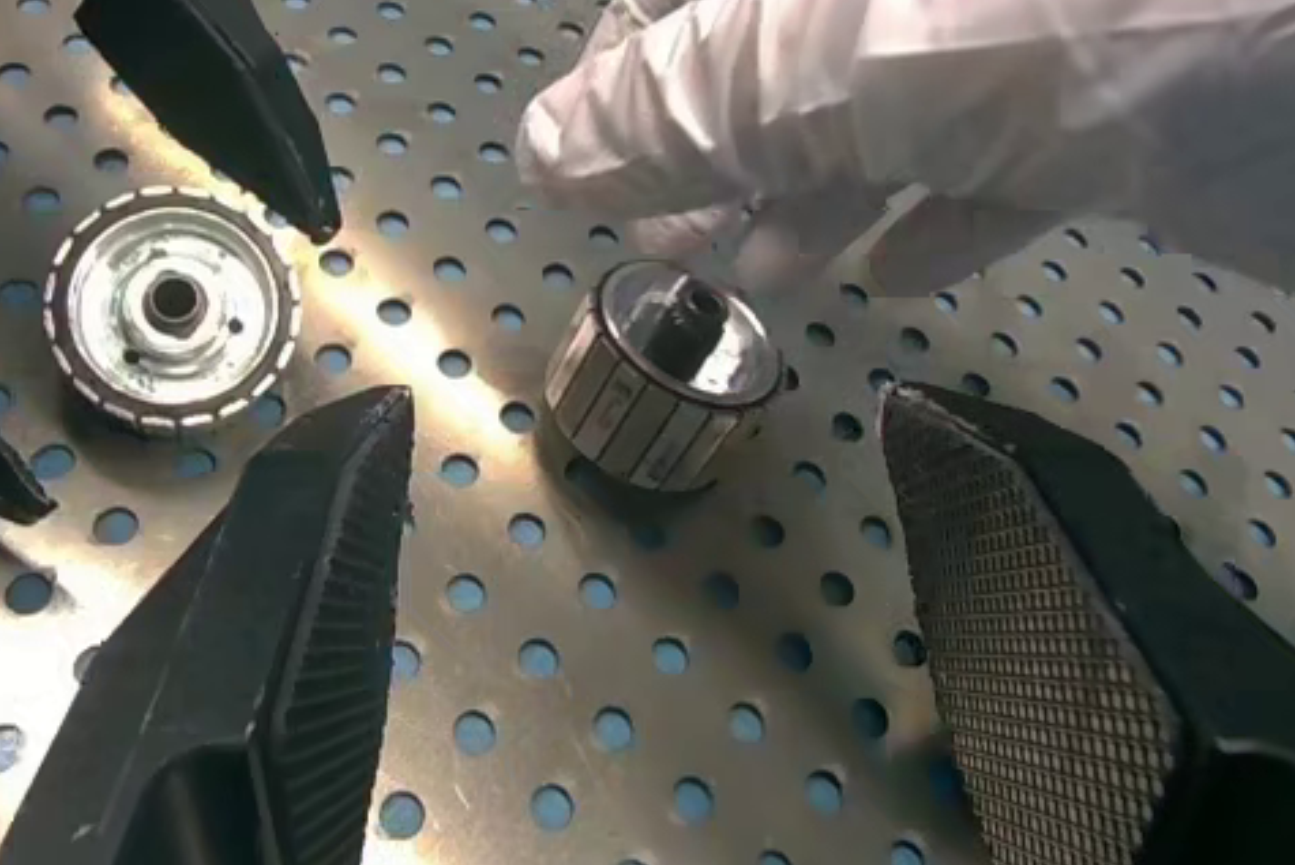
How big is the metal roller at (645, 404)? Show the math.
Physical size ≈ 3.7 cm
Edges: (608, 471), (712, 288)
Size in pixels = √((712 − 608)² + (471 − 288)²) = 210 px
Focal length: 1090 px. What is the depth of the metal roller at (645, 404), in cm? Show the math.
Distance from the camera = focal length × physical size / size in pixels = 1090 × 3.7 / 210 = 19.2 cm
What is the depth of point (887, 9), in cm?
11.6
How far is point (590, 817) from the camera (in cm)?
16.8
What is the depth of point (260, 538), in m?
0.074
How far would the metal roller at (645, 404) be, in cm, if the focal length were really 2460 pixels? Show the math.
Distance from the camera = focal length × physical size / size in pixels = 2460 × 3.7 / 210 = 43.3 cm
